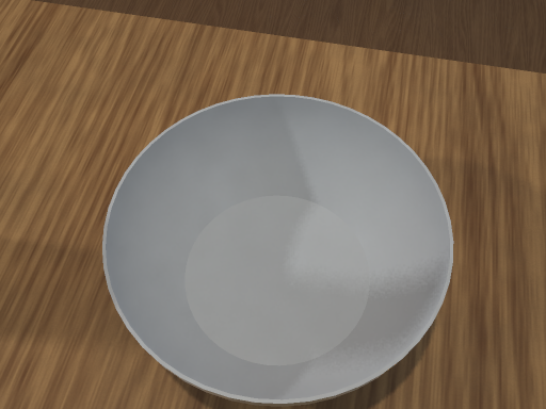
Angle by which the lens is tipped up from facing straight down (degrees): 32°
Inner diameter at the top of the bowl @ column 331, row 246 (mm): 146 mm
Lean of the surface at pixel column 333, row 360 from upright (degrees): 42°
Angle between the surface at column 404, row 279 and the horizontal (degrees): 56°
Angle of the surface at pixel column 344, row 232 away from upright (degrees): 89°
